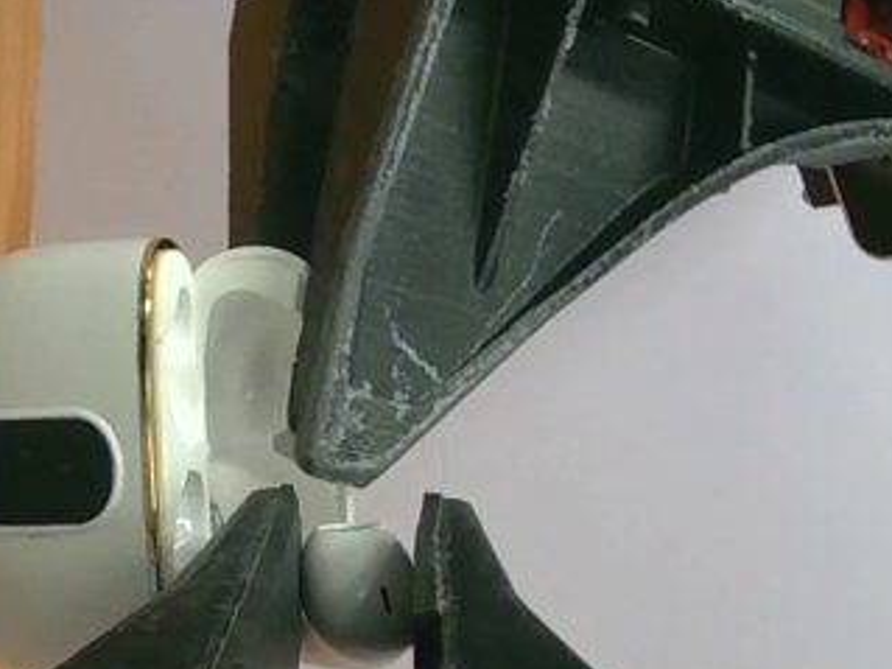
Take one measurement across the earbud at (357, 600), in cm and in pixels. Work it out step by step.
Real size ≈ 1.5 cm
Edge pixels: (357, 524), (357, 664)
Size in pixels = 664 - 524 = 140 px
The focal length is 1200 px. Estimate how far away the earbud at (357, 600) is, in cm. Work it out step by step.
Distance = focal length · real size / size in pixels = 1200 · 1.5 / 140 = 12.9 cm
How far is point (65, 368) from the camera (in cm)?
13.6
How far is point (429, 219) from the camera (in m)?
0.16
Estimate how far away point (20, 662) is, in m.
0.14
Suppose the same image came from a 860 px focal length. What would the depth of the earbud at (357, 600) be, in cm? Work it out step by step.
Distance = focal length · real size / size in pixels = 860 · 1.5 / 140 = 9.2 cm
